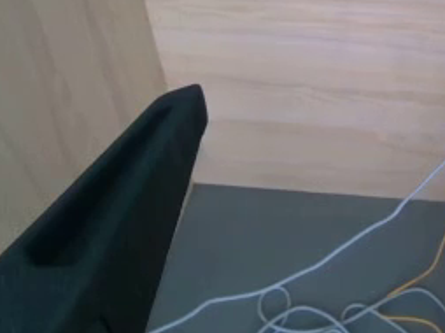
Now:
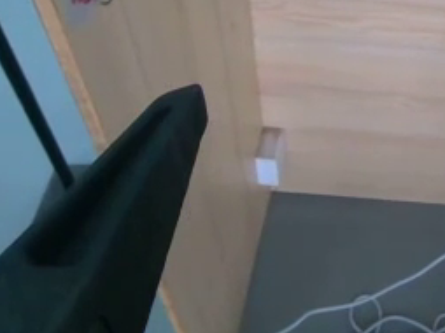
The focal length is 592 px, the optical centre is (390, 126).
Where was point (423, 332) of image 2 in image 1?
[329, 322]
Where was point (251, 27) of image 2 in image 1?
[146, 17]
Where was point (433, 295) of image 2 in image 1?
[345, 285]
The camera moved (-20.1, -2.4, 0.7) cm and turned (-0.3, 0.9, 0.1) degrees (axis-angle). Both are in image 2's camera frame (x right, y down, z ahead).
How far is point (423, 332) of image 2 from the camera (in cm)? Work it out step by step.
In image 1: (329, 322)
Lens distortion: small
Without the rotation = (329, 322) rotated by (0.3, -0.9, -0.1) degrees = (320, 319)
Shift in x = 320 - 423 = -103 px
Pixels from centre = 320 - 390 = -70 px
Depth = (focal length * move right - pixels from centre * move ahead) / shift = (592 * (-20.1) - (-70) * 0.7) / (-103) = (-11899.2 - (-49)) / (-103) = -11850.2 / (-103) = 115.1 cm
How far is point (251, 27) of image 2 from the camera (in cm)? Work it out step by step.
In image 1: (146, 17)
Lens distortion: small
Without the rotation = (146, 17) rotated by (0.3, -0.9, -0.1) degrees = (135, 13)
Shift in x = 135 - 251 = -116 px
Pixels from centre = 135 - 390 = -255 px
Depth = (focal length * move right - pixels from centre * move ahead) / shift = (592 * (-20.1) - (-255) * 0.7) / (-116) = (-11899.2 - (-178.5)) / (-116) = -11720.7 / (-116) = 101.0 cm
